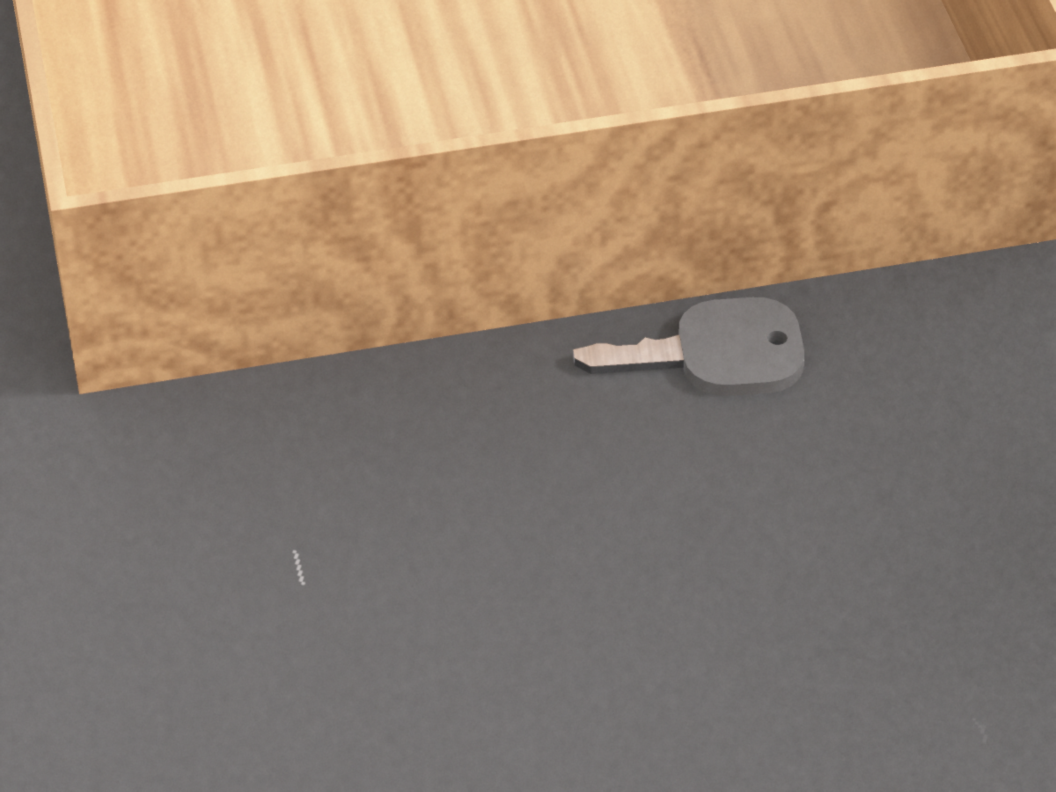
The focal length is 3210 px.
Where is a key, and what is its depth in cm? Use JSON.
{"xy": [716, 348], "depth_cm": 63.8}
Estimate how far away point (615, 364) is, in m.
0.636
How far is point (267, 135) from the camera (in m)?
0.684
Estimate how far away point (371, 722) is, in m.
0.577
